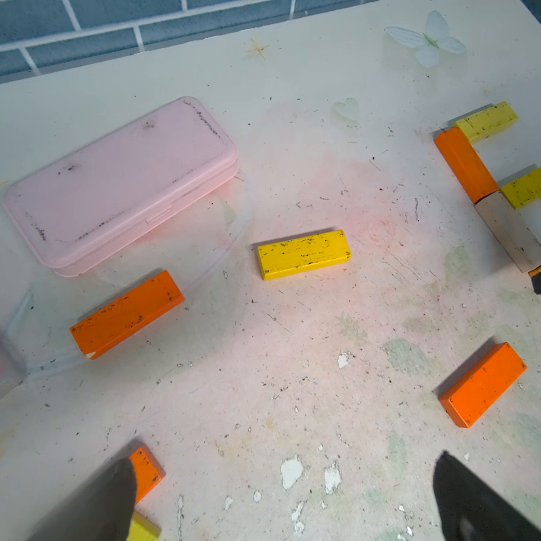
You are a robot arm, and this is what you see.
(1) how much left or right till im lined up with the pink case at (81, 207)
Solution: 174 millimeters to the left.
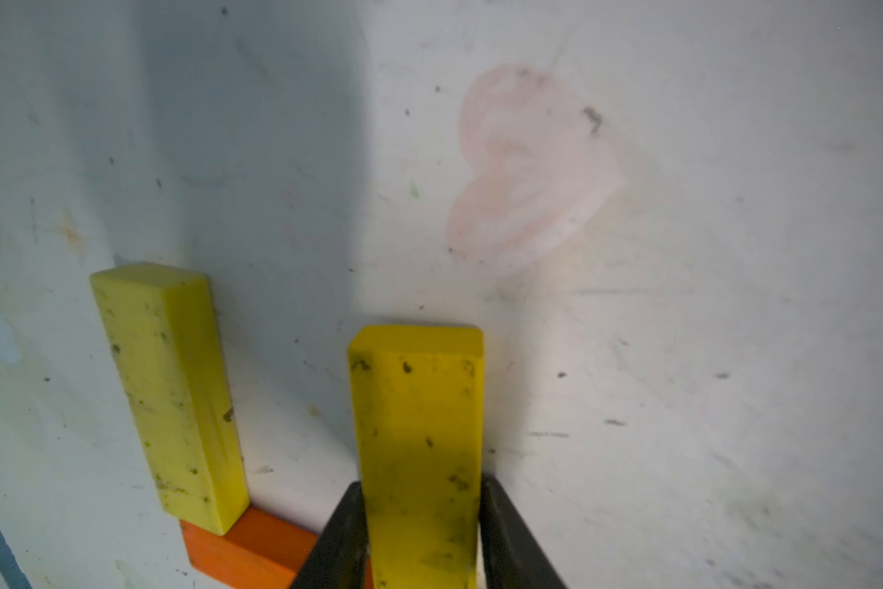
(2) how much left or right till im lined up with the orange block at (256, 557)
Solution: 57 millimeters to the left.
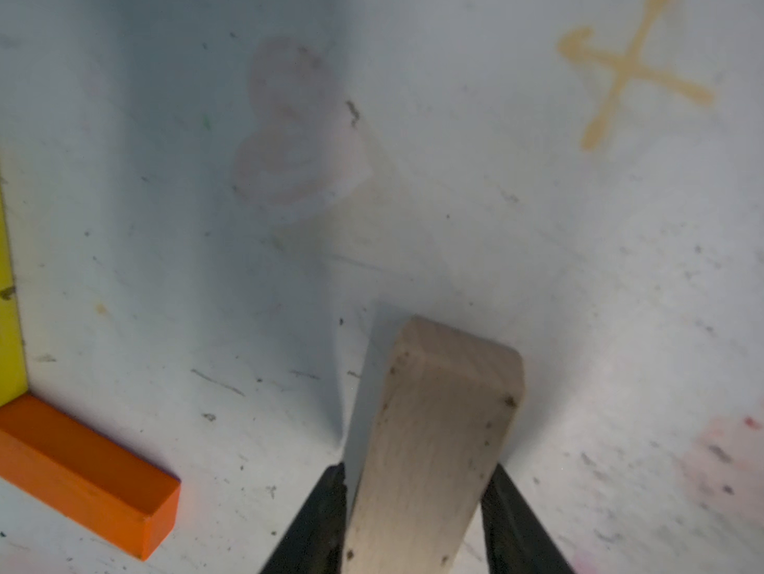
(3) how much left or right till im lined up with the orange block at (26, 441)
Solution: 131 millimeters to the left.
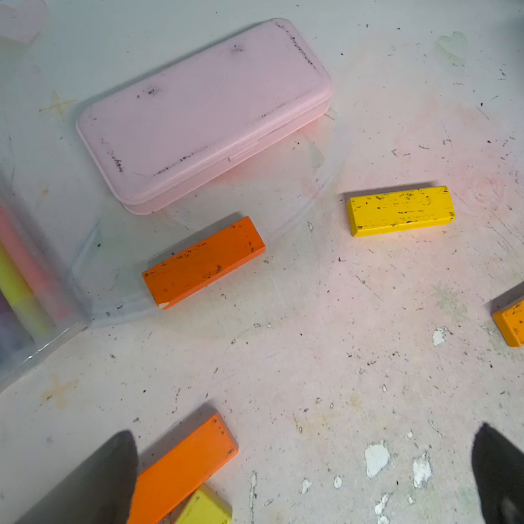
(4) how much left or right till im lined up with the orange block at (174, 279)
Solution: 95 millimeters to the left.
